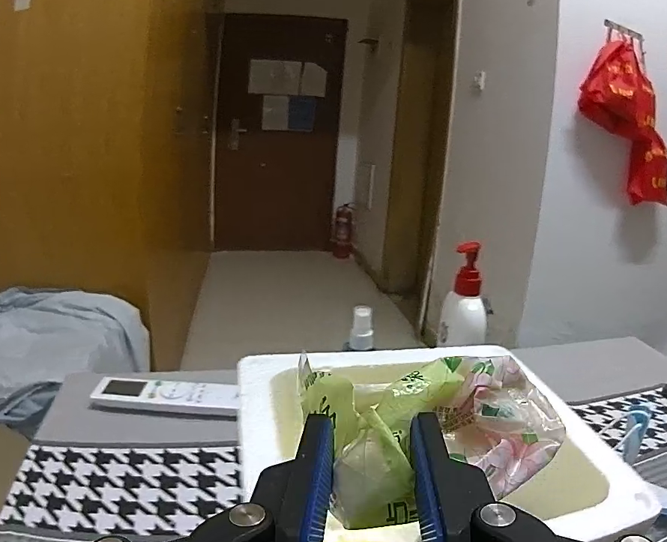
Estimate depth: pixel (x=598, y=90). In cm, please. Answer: Roughly 122 cm.
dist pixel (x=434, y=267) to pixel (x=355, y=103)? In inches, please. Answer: Roughly 81 in.
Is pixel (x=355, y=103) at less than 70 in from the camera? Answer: No.
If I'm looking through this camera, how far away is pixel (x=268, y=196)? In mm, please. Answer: Roughly 3873 mm.
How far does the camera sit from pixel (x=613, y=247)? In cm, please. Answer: Roughly 151 cm.
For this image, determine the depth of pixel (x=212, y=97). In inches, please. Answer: Roughly 133 in.
